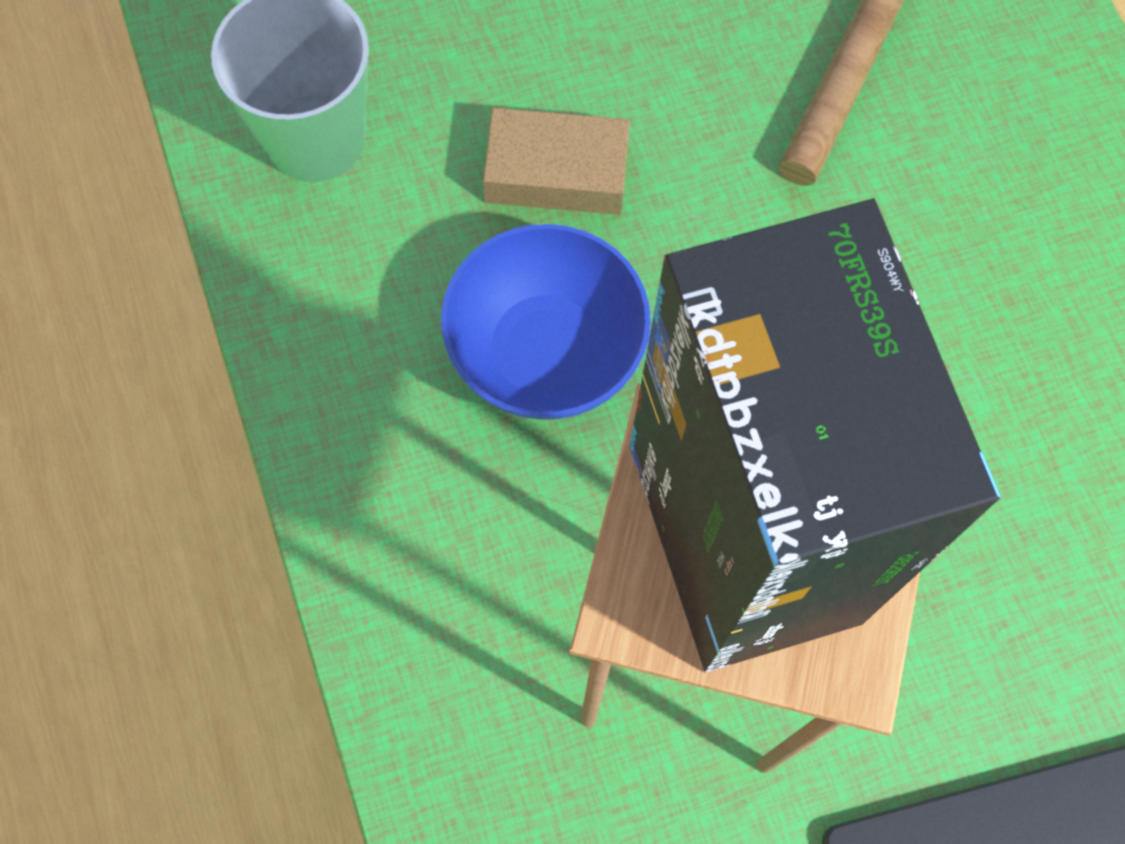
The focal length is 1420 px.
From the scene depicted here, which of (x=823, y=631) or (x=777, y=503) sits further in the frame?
(x=823, y=631)

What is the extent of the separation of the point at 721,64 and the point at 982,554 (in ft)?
1.161

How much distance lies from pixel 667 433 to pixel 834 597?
7.6 centimetres

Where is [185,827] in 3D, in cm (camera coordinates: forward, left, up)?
(135.1, 35.9, -38.6)

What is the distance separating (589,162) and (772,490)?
0.519 m

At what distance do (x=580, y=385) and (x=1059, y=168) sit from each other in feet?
1.114

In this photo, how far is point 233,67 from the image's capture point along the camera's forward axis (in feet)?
2.733

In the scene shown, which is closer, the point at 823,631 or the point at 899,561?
the point at 899,561

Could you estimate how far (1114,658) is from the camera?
79.6 cm

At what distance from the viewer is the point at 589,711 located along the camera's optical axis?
72.1 centimetres

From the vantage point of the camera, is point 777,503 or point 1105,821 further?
point 1105,821

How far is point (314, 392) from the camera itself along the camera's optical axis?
842mm

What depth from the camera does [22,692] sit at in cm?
139.1

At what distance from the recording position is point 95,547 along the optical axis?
4.723 feet

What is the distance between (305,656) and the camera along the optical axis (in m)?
1.406

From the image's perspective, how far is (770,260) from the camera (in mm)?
398

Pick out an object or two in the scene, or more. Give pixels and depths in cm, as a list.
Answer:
- cup (297, 78): 88.7 cm
- bowl (546, 321): 85.5 cm

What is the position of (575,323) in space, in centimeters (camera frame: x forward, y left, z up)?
(85.5, -0.8, 6.0)
